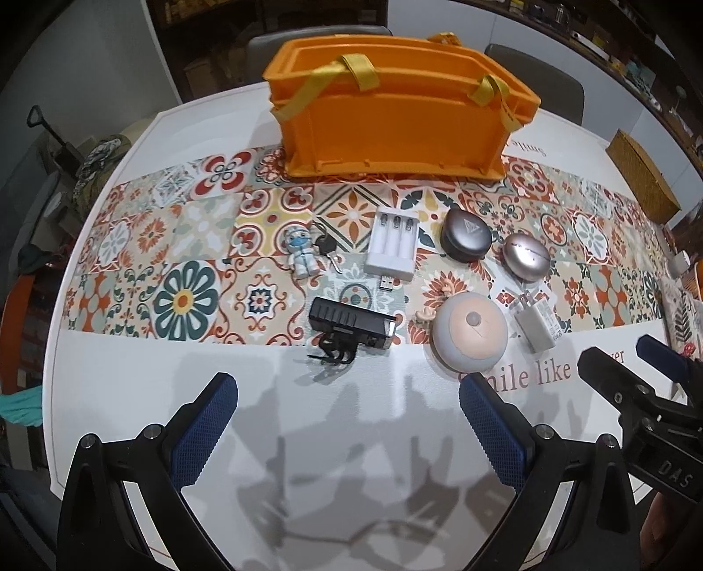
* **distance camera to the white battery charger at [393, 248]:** 26 cm
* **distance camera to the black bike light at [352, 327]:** 21 cm
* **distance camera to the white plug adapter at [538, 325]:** 21 cm
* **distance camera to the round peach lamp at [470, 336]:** 20 cm
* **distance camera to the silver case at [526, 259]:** 24 cm
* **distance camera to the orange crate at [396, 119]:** 23 cm
